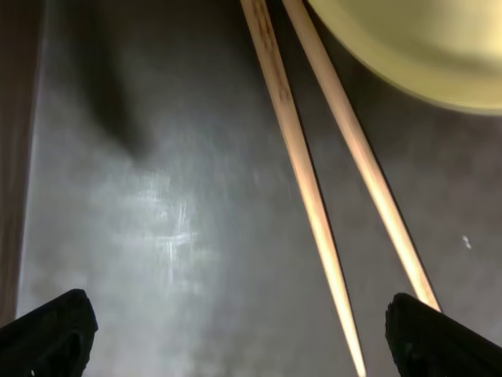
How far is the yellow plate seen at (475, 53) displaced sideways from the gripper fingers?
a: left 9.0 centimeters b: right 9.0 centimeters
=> b
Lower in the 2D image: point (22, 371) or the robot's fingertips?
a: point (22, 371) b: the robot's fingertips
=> a
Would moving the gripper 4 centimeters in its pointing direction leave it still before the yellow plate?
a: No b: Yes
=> b
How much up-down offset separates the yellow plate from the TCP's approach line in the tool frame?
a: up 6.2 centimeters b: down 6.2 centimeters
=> a
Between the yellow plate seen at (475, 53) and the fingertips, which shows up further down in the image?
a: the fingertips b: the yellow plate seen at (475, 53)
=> a
